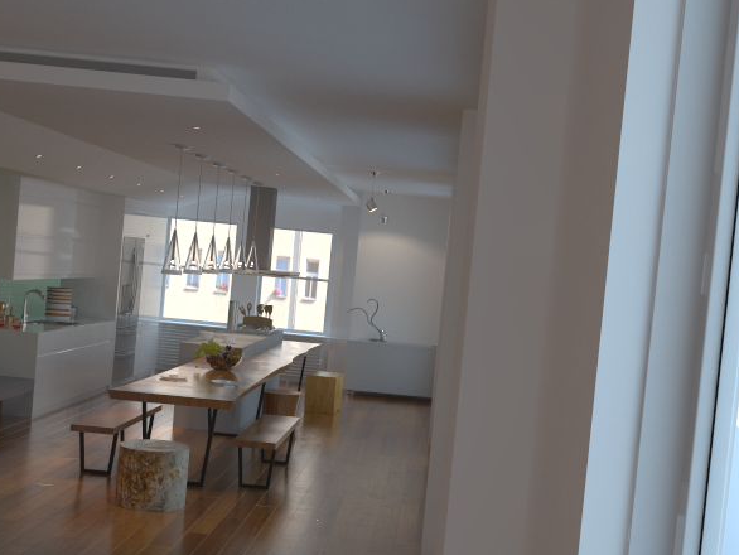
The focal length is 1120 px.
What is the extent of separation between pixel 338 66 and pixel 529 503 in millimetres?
4013

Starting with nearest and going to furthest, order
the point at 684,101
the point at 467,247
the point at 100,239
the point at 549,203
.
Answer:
the point at 684,101
the point at 549,203
the point at 467,247
the point at 100,239

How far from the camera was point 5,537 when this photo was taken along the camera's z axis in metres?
6.54

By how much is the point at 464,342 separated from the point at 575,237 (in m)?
0.37

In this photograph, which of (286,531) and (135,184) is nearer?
(286,531)

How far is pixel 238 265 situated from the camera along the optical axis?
1153cm

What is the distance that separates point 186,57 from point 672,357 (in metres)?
4.88

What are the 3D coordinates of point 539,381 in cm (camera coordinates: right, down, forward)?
(27, 17, 177)

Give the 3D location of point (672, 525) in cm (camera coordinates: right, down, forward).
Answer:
(32, 26, 115)

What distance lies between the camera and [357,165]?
1109 cm

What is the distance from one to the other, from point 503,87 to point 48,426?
367 inches

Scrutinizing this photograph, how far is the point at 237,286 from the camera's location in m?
15.8

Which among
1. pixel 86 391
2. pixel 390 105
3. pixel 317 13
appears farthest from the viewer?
pixel 86 391

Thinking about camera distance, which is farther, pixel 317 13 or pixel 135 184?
pixel 135 184

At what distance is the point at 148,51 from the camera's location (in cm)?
564

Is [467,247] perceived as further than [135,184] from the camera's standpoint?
No

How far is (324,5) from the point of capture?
13.8ft

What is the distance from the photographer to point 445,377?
6.51m

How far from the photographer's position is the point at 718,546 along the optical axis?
3.44 ft

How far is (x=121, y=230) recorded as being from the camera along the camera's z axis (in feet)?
43.7

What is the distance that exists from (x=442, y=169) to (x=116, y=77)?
5.10 m

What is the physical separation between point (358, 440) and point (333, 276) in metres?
4.96

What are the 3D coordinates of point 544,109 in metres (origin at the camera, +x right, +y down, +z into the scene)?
(0.28, -0.27, 1.77)
